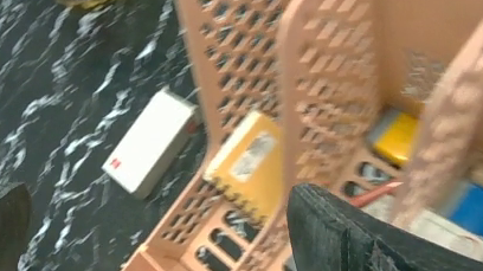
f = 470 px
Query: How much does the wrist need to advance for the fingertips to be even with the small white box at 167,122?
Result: 10.4 in
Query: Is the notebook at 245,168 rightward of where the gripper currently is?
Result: Yep
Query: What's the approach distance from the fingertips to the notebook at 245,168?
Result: 6.6 in
